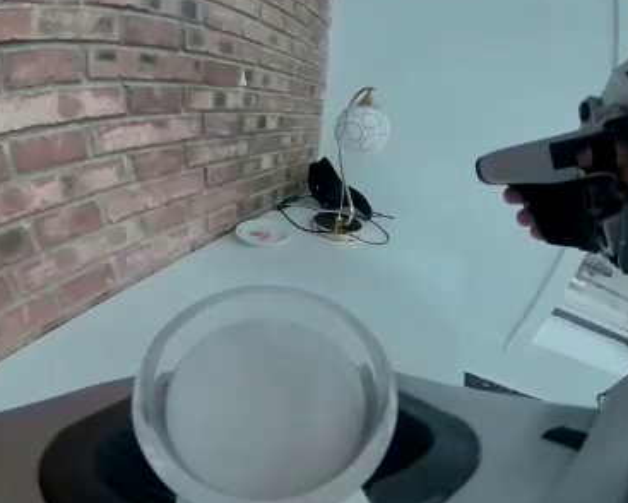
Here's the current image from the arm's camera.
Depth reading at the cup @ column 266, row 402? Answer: 0.075 m
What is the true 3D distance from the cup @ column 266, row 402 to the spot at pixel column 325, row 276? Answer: 0.509 m
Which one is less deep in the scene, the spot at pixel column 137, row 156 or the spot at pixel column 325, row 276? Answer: the spot at pixel column 137, row 156
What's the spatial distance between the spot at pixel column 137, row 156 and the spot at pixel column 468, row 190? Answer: 1.049 m
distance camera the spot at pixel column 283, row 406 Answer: 0.076 m
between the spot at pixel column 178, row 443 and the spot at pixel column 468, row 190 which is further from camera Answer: the spot at pixel column 468, row 190
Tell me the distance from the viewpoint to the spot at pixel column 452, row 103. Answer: 0.822 m
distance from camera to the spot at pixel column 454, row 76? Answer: 0.778 m
